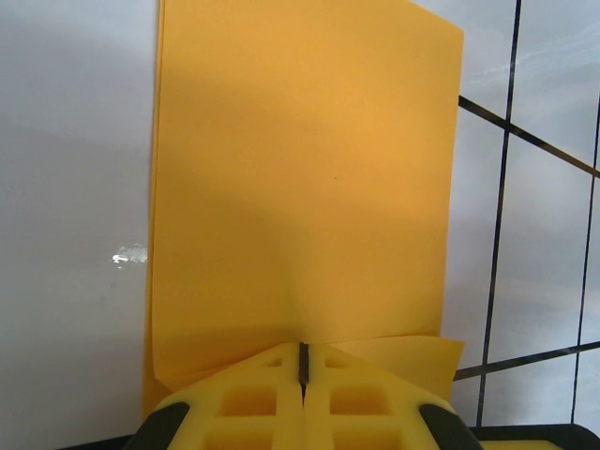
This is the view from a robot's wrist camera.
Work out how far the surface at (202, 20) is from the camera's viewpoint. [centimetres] 8 cm
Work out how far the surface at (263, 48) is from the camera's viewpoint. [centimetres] 9 cm
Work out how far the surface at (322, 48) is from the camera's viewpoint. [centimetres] 10 cm
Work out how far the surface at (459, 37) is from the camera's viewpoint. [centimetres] 13 cm
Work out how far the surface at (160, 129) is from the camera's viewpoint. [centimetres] 7 cm
